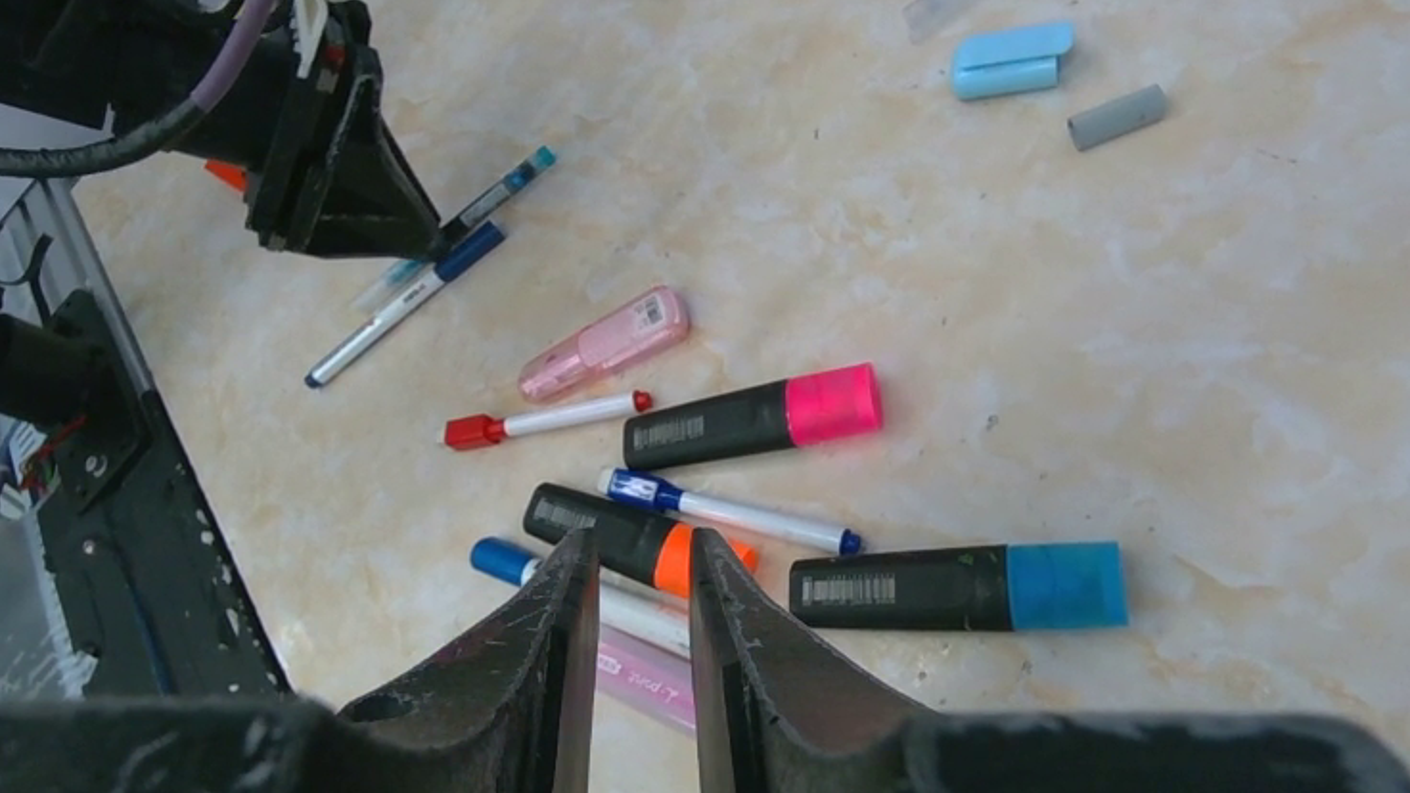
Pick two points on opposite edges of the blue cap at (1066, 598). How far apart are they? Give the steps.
Physical size ~ 2.5 cm
Edge pixels: (1063, 545), (1068, 629)
Size in the image = sqrt((1068 - 1063)**2 + (629 - 545)**2) = 84 px
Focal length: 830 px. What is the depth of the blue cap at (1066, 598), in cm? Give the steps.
Depth = focal length * physical size / size in the image = 830 * 2.5 / 84 = 24.7 cm
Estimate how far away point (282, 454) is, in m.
0.462
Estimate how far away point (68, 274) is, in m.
0.650
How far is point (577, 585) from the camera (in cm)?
11.7
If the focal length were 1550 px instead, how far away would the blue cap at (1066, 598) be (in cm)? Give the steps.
Depth = focal length * physical size / size in the image = 1550 * 2.5 / 84 = 46.1 cm
